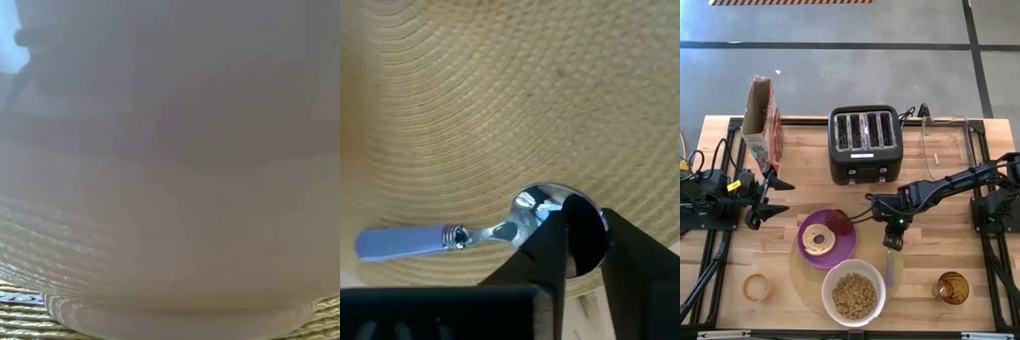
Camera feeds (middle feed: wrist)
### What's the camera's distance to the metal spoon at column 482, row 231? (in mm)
161 mm

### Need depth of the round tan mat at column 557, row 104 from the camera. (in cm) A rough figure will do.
13 cm

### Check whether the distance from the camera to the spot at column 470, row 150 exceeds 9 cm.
Yes

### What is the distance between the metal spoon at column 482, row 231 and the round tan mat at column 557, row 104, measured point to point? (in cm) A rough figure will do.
8 cm

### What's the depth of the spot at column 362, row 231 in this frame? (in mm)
203 mm

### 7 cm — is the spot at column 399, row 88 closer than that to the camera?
No

